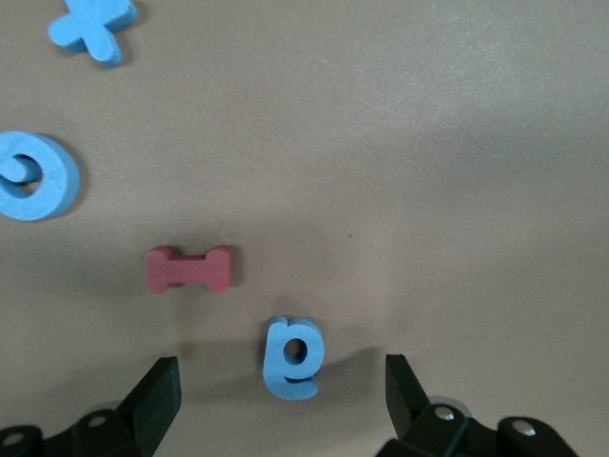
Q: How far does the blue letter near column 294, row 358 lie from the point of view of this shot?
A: Approx. 15.6 centimetres
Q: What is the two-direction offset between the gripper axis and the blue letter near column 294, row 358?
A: 0.6 centimetres to the right; 0.6 centimetres up
